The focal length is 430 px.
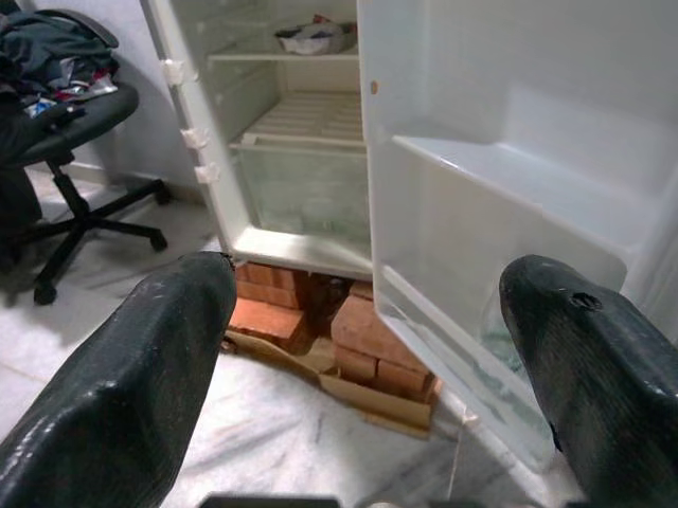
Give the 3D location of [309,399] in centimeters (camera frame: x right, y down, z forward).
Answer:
(-7.5, 33.0, 96.5)

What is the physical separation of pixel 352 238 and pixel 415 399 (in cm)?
37.5

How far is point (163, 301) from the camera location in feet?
0.231

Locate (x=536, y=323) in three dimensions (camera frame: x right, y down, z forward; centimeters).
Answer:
(3.8, 1.4, 8.5)

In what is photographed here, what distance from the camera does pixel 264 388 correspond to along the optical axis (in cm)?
99.6

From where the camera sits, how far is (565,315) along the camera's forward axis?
0.244 feet

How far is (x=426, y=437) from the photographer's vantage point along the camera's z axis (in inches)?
34.73

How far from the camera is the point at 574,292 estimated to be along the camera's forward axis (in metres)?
0.076

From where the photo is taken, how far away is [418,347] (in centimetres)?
69.3

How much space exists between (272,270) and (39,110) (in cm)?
71.1

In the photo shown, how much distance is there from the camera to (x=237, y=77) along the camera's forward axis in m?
0.918

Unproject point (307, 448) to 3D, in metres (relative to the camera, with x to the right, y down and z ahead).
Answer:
(-0.074, 0.404, 0.885)

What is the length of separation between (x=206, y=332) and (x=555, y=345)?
0.066 meters

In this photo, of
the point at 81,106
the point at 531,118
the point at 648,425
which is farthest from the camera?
the point at 81,106

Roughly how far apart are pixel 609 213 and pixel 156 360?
39.1 centimetres

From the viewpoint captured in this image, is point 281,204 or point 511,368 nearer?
point 511,368

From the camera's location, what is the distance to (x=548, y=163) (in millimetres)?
426

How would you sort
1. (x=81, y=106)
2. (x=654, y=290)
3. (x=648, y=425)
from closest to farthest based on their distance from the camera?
(x=648, y=425)
(x=654, y=290)
(x=81, y=106)

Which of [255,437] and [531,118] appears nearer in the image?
[531,118]

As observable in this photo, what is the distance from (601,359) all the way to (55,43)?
4.872 feet

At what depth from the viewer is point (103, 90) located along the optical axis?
4.001 feet

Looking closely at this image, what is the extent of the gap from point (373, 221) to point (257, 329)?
1.742ft

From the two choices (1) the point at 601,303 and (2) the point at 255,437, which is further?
(2) the point at 255,437
